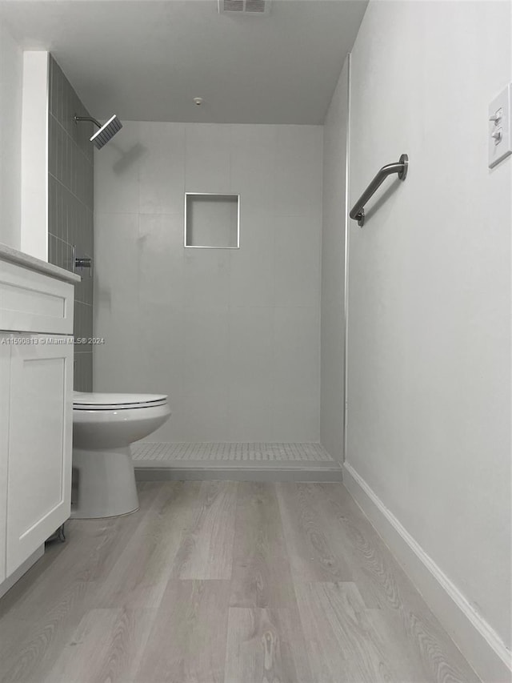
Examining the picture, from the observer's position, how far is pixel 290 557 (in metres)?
1.69

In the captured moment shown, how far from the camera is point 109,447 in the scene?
2158mm

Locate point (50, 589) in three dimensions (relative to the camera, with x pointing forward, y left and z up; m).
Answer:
(1.46, 0.54, -0.65)

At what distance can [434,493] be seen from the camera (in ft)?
4.57

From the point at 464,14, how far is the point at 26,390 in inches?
53.0

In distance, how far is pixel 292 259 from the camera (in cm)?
355

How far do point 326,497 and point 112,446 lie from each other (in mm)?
942

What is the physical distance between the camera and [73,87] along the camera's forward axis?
302cm

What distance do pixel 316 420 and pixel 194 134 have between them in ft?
6.49

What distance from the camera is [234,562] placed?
5.40 ft

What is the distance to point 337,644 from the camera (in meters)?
1.17

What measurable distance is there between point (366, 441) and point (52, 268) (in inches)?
53.5

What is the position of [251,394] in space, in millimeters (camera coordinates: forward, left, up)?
(3531, 28, -335)

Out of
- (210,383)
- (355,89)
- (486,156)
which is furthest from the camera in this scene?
(210,383)

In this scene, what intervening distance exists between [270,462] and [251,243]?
1.44 metres

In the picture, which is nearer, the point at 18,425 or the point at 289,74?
the point at 18,425

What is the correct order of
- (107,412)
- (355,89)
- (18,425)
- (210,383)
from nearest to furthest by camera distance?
(18,425) < (107,412) < (355,89) < (210,383)

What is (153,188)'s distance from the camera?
3.52 metres

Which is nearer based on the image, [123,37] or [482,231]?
[482,231]

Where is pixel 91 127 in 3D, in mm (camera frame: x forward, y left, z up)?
(3391, 1002, 1302)

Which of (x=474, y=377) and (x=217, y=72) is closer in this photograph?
(x=474, y=377)

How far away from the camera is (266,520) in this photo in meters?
2.08

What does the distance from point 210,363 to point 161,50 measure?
176 centimetres
